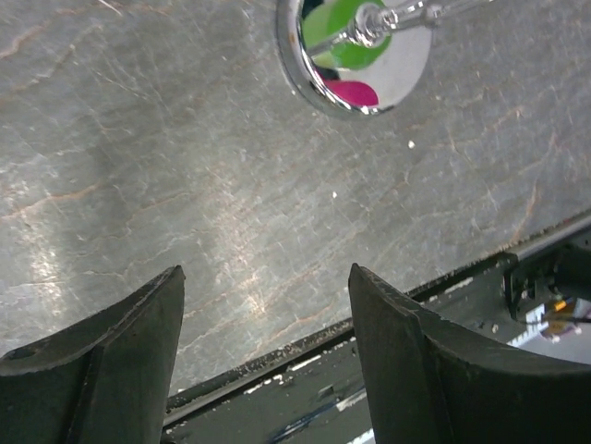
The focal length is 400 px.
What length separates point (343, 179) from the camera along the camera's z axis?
36.8 centimetres

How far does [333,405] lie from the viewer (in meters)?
0.405

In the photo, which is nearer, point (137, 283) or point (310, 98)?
point (137, 283)

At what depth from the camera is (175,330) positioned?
0.132 metres

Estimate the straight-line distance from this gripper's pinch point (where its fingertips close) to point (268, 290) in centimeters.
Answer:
20.7

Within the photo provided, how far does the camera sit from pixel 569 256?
20.14 inches

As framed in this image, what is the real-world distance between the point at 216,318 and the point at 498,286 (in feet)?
1.146

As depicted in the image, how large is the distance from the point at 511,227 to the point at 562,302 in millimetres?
166

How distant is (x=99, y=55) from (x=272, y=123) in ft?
0.443

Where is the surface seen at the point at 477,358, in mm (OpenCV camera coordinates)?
(31, 23, 69)

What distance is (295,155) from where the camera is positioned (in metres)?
0.341

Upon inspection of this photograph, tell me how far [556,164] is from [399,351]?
0.522 meters

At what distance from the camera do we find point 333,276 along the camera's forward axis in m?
0.381

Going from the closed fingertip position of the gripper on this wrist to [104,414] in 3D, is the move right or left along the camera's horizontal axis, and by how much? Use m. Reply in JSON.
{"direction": "left", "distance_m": 0.026}

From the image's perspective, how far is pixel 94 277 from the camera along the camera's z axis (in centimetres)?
28.2

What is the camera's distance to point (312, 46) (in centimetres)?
31.1

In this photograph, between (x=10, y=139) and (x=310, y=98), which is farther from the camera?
(x=310, y=98)

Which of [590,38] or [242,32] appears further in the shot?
[590,38]

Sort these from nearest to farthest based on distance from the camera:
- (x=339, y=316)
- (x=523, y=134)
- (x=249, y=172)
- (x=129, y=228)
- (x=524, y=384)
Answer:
(x=524, y=384)
(x=129, y=228)
(x=249, y=172)
(x=339, y=316)
(x=523, y=134)

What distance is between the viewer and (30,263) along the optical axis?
261 millimetres

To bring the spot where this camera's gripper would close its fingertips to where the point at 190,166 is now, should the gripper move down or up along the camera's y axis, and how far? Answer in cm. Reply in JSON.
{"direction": "up", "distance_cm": 6.1}

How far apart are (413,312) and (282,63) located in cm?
27.1

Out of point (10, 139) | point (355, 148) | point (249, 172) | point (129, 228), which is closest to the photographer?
point (10, 139)

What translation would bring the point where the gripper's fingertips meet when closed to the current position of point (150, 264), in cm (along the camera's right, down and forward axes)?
(-10.0, 1.3, 15.1)

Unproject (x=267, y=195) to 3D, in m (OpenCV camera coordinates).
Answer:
(-0.024, -0.022, 0.335)

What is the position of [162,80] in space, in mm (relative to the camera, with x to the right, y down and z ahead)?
(-96, -101, 282)

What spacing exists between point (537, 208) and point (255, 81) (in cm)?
39.5
